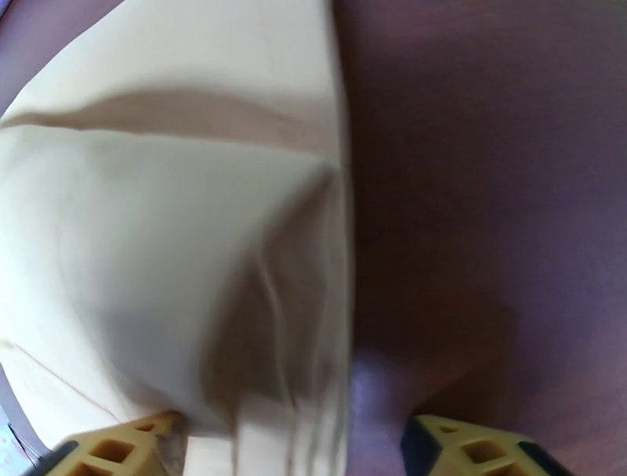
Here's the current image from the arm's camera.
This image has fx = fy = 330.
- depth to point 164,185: 7.6 centimetres
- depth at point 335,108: 6.8 centimetres
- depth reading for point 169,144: 7.7 centimetres
